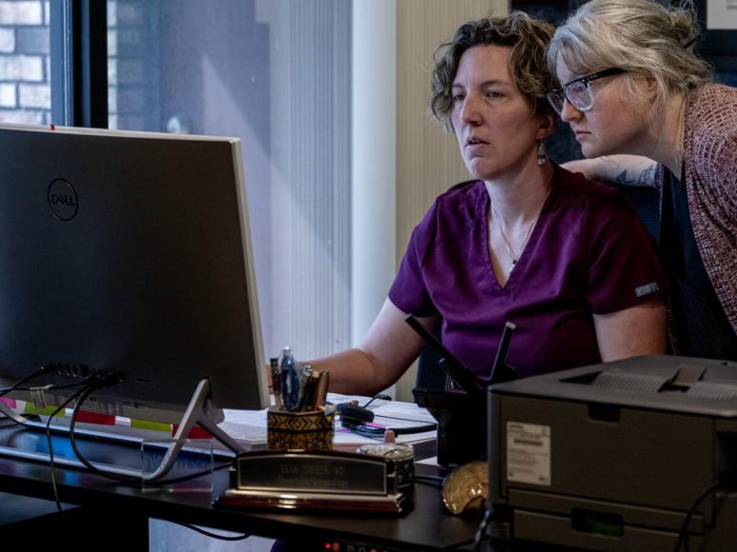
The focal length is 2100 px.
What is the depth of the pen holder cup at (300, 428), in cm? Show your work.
Endpoints: (266, 428), (334, 428)
Physical size ≈ 9.0 cm
Size in pixels = 334 - 266 = 68 px
Depth = focal length * physical size / size in pixels = 2100 * 9.0 / 68 = 277.9 cm
